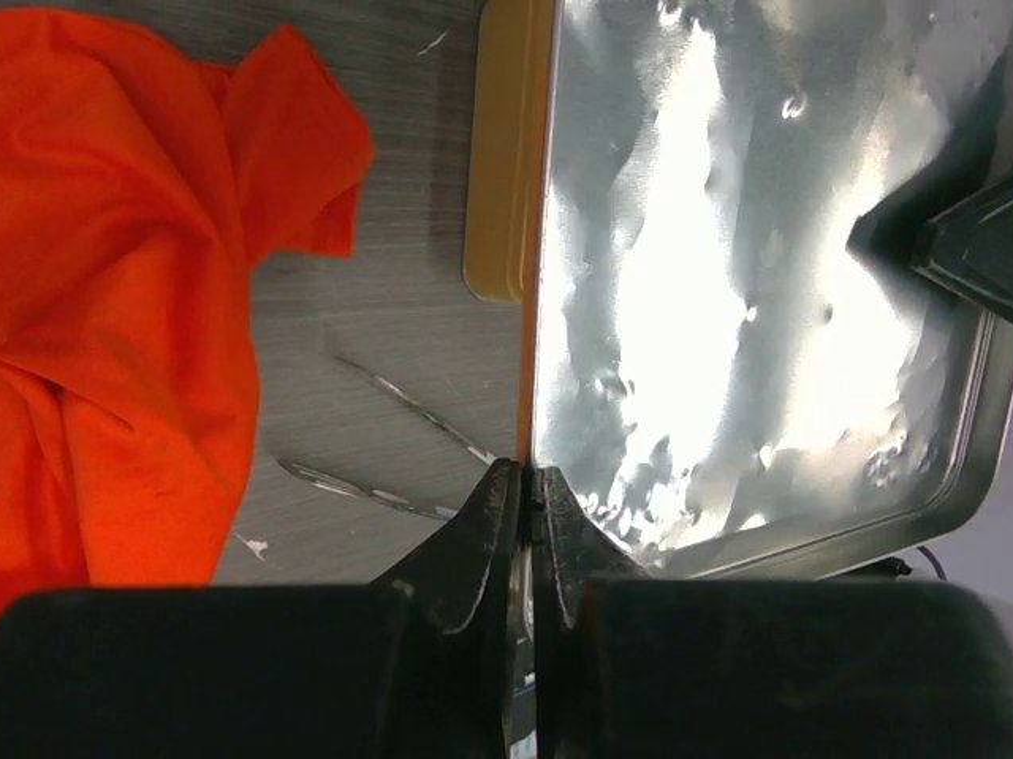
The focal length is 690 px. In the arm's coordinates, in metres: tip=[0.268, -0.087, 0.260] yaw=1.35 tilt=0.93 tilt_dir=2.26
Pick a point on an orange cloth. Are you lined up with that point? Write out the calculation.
Orange cloth: pixel (97, 169)
Spot straight below the gripper: (238, 357)
Error right in the picture ≈ -0.044 m
Error up in the picture ≈ 0.078 m
Picture right, in the arm's axes = (cos(yaw), sin(yaw)) = (cos(1.35), sin(1.35)) = (0.219, 0.976)
Picture up, in the arm's axes = (-sin(yaw), cos(yaw)) = (-0.976, 0.219)
Move = error right × picture right + error up × picture up = -0.044 × (0.219, 0.976) + 0.078 × (-0.976, 0.219) = (-0.086, -0.026) m
New position = tip + move = (0.268, -0.087) + (-0.086, -0.026) = (0.182, -0.113) m
Length of the move = √((-0.086)² + (-0.026)²) = 0.090 m
Lined up (within 0.02 m)? 0.090 ≥ 0.02, so no
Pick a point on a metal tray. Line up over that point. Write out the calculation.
Metal tray: pixel (768, 399)
Spot straight below the gripper: (238, 357)
Error right in the picture ≈ 0.071 m
Error up in the picture ≈ 0.008 m, ignoring height (the point only appears below the landing spot because of the viewpoint)
Picture right, in the arm's axes = (cos(yaw), sin(yaw)) = (cos(1.35), sin(1.35)) = (0.219, 0.976)
Picture up, in the arm's axes = (-sin(yaw), cos(yaw)) = (-0.976, 0.219)
Move = error right × picture right + error up × picture up = 0.071 × (0.219, 0.976) + 0.008 × (-0.976, 0.219) = (0.008, 0.071) m
New position = tip + move = (0.268, -0.087) + (0.008, 0.071) = (0.276, -0.016) m
Length of the move = √(0.008² + 0.071²) = 0.071 m
Already lined up (within 0.02 m)? 0.071 ≥ 0.02, so no
